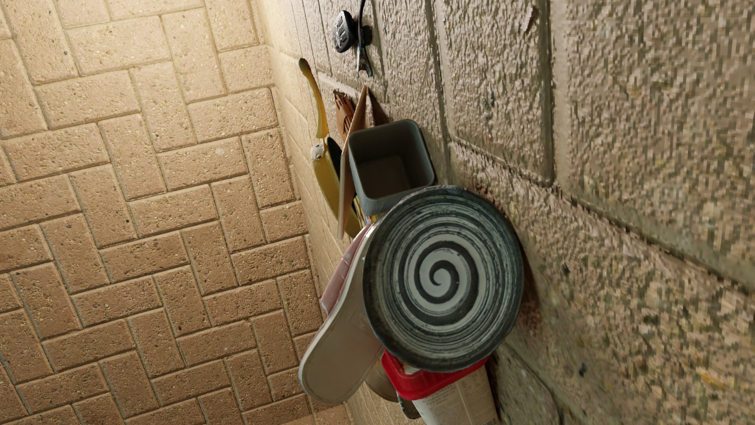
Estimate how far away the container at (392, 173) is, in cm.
70.2
